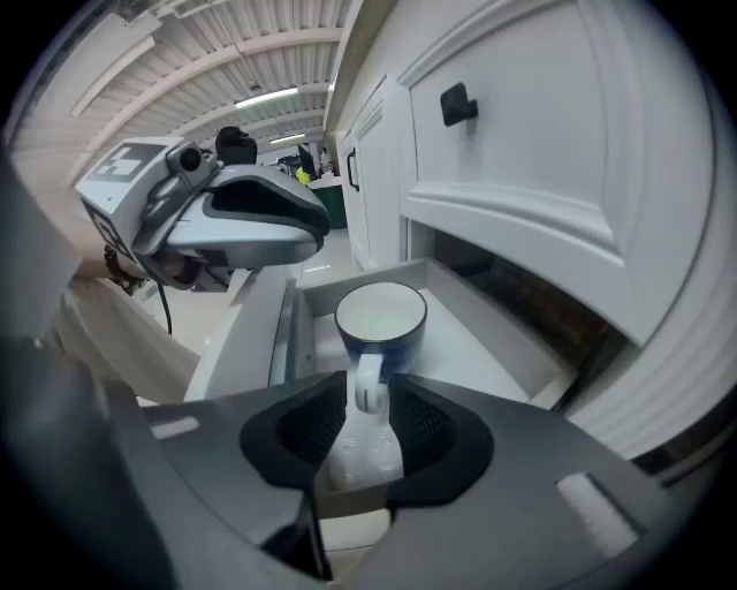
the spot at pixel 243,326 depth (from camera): 99 mm
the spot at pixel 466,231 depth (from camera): 152 mm
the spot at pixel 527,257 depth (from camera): 96 mm
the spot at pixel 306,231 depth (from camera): 98 mm
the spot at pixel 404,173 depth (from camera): 237 mm
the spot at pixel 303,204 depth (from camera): 106 mm
